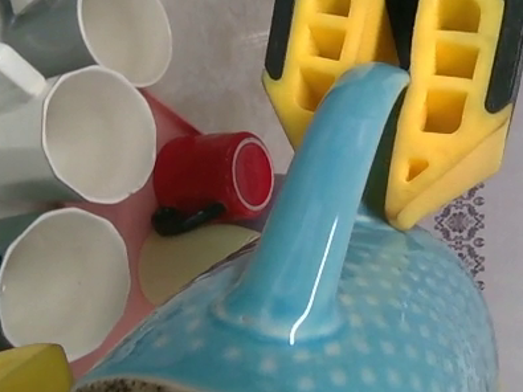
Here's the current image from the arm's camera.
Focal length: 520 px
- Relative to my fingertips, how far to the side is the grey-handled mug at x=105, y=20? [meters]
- Just about 0.163 m to the left.
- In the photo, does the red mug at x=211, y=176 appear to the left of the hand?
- yes
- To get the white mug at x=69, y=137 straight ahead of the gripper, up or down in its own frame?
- It's down.
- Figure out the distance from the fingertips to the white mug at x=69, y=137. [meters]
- Looks like 0.307 m.
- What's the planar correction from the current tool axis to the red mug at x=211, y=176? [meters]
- It's 0.101 m to the left and 0.135 m down.
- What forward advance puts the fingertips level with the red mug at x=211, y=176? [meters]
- About 0.352 m along the axis.
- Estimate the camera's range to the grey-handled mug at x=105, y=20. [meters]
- That's 0.387 m.
